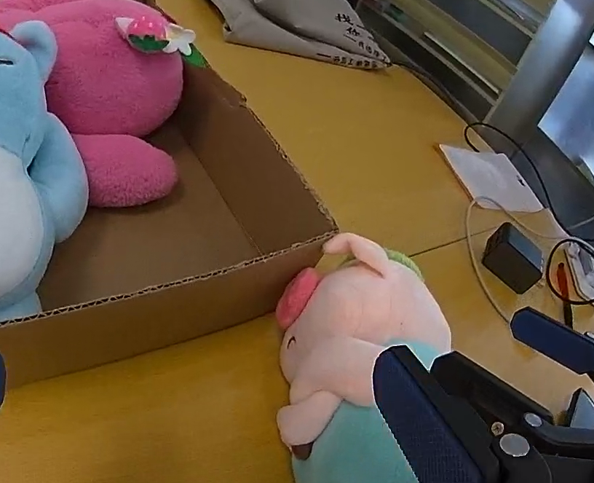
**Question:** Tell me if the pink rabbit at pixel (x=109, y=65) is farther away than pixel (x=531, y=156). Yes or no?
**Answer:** No

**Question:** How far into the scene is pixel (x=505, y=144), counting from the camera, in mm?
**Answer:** About 723 mm

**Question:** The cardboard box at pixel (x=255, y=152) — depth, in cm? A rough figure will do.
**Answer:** About 32 cm

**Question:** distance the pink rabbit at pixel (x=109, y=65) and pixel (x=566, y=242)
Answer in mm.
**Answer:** About 636 mm

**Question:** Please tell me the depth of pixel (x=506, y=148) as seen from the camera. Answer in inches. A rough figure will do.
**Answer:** About 28 in

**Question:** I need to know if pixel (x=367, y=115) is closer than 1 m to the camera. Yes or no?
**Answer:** Yes

